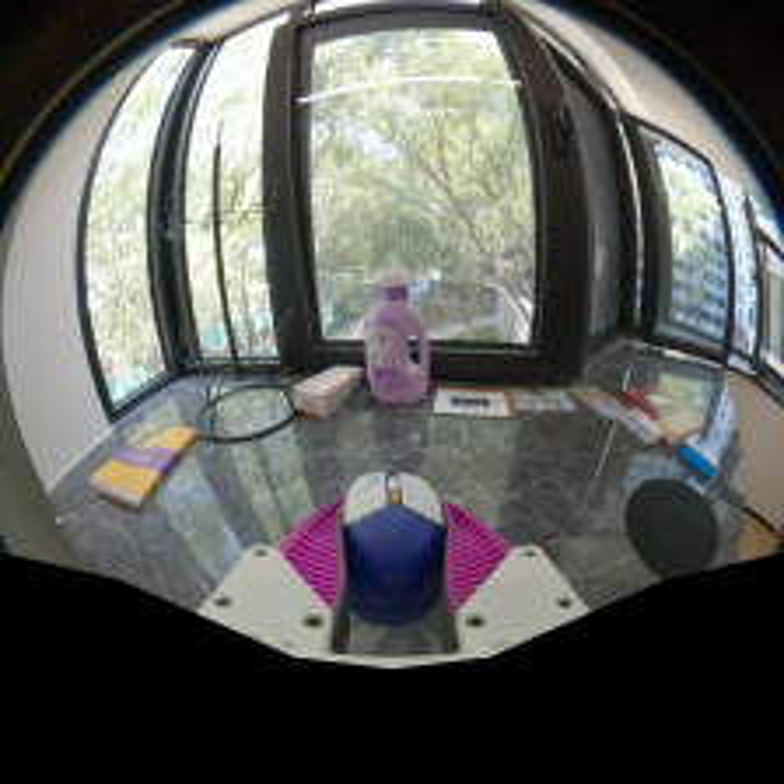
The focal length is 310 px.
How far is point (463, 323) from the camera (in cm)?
69.9
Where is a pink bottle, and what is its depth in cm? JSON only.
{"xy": [393, 320], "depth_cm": 57.2}
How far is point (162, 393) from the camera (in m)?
0.759
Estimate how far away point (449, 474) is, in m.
0.434
